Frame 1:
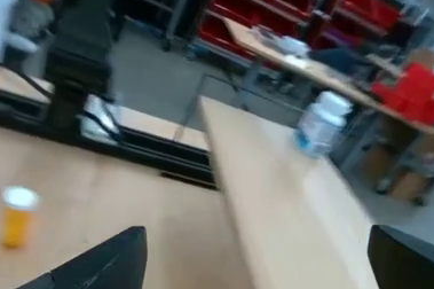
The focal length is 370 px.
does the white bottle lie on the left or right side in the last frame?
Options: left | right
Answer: right
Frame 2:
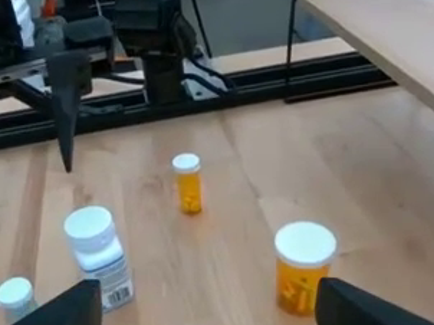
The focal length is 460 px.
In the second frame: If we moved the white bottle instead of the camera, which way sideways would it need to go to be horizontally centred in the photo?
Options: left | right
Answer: right
